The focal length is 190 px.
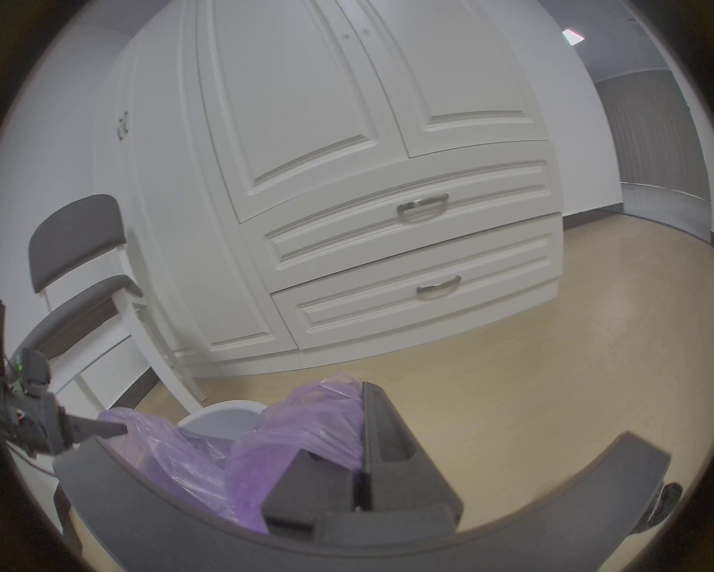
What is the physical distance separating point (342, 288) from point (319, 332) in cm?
14.2

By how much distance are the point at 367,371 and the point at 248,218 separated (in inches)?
18.71

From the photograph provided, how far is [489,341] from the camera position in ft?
1.366

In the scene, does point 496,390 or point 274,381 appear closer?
point 496,390

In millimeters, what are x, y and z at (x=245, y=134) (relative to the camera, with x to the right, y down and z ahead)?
(-246, -335, 320)

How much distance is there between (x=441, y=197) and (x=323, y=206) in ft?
0.789

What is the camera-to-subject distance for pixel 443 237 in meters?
0.381

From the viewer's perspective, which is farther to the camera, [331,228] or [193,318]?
[193,318]

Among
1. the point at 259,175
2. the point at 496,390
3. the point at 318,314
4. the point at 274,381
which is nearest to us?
the point at 496,390

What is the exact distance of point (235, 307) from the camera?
0.480 meters

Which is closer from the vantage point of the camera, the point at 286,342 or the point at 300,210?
the point at 300,210

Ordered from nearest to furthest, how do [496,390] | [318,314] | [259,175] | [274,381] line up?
1. [496,390]
2. [259,175]
3. [318,314]
4. [274,381]

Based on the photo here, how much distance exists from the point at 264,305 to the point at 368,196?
36.5cm

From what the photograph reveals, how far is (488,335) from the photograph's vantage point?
0.435 m

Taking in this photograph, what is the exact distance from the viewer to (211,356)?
0.569 m

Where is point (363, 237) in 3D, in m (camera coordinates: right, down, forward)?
(0.013, -0.102, 0.395)

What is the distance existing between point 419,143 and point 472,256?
0.873 ft

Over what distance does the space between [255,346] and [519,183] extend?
812 mm

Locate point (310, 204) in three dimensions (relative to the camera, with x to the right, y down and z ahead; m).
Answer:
(-0.096, -0.169, 0.373)

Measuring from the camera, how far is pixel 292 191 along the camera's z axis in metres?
0.366

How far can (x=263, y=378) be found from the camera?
567mm

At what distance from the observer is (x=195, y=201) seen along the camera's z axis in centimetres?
37.5

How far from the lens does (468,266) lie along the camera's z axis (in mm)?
407
